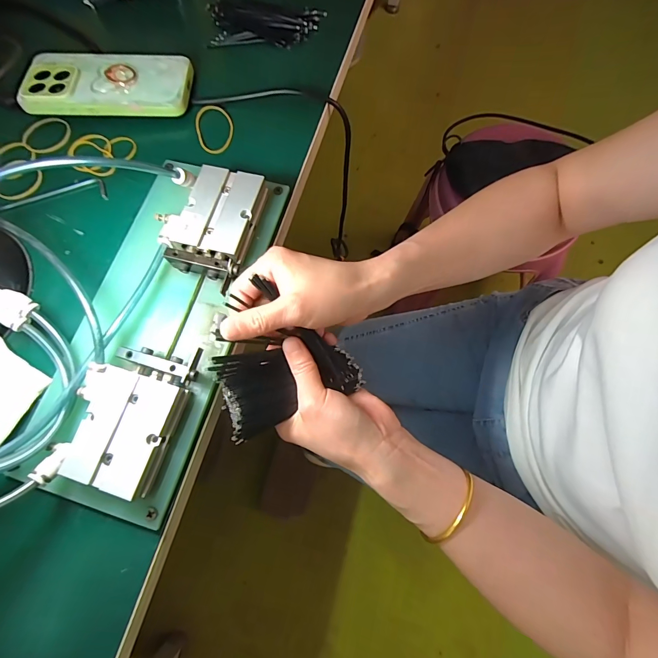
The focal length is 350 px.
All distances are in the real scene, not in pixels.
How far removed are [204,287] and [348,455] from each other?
0.169 meters

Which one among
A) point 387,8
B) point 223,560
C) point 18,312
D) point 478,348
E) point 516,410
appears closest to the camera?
point 18,312

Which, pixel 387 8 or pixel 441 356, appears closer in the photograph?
pixel 441 356

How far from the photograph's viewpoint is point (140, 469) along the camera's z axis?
0.733ft

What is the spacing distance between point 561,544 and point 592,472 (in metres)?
0.059

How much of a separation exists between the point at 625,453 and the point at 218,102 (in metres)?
0.433

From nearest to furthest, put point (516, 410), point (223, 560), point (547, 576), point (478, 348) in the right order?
point (547, 576) → point (516, 410) → point (478, 348) → point (223, 560)

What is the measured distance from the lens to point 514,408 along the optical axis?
0.367 meters

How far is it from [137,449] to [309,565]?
0.823m

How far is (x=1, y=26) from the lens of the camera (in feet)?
1.274

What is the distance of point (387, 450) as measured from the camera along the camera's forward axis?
0.242 m

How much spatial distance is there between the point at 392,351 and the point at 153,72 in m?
0.420

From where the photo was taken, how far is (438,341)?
0.489 metres

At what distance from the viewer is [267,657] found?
84.3cm

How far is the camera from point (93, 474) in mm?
224

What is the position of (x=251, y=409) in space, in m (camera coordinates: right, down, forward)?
(-0.055, 0.056, 0.246)

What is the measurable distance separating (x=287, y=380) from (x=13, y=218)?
300mm

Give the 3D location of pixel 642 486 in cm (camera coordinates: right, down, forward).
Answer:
(17.3, 8.7, 19.3)

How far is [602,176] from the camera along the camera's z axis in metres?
0.253

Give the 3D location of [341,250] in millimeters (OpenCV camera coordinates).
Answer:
(24, -156, 699)

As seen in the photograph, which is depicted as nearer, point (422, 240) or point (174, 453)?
point (174, 453)

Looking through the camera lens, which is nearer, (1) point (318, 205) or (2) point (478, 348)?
(2) point (478, 348)

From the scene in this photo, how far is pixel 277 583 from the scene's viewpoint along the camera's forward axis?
866 millimetres
